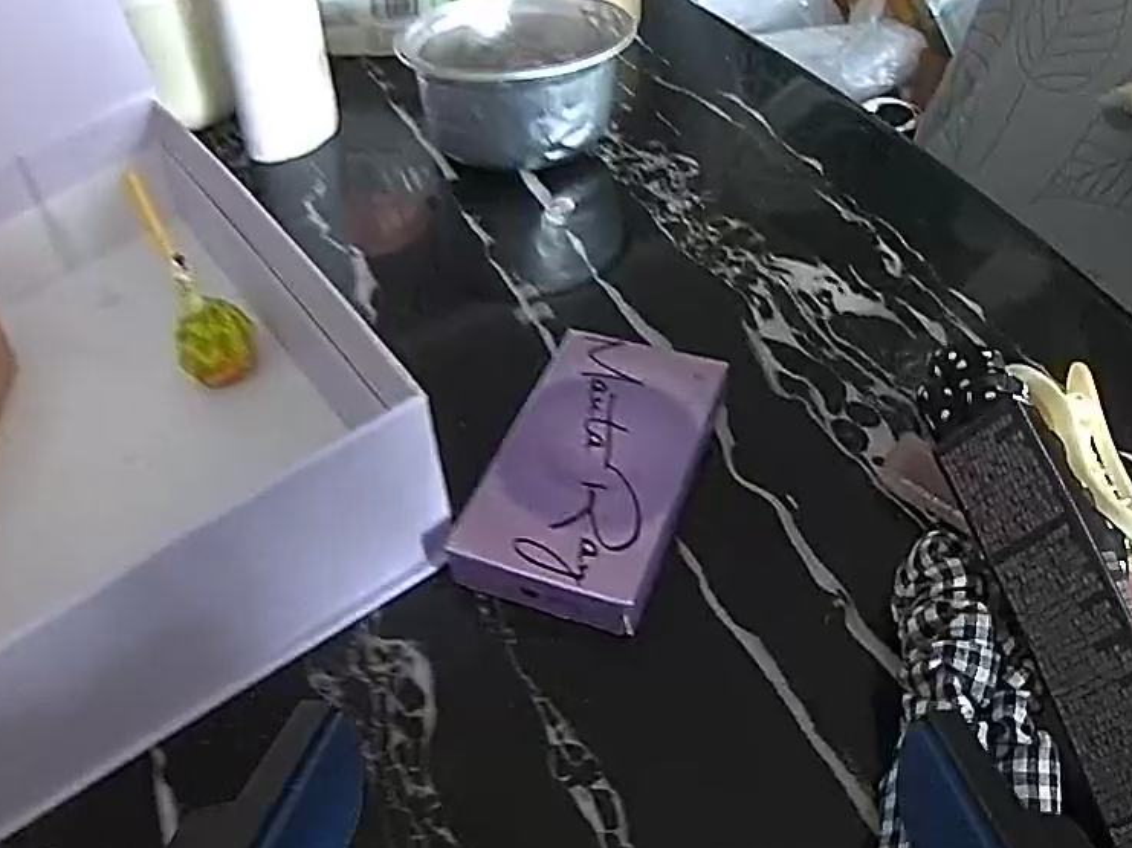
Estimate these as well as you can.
Edge to edge, the pink-purple card box at (569, 521) spans 5 centimeters.
The estimated depth of the white box at (162, 584) from the camera is 18 centimeters.
As the crow flies, the white box at (162, 584) to the pink-purple card box at (569, 521) is 10 centimeters.
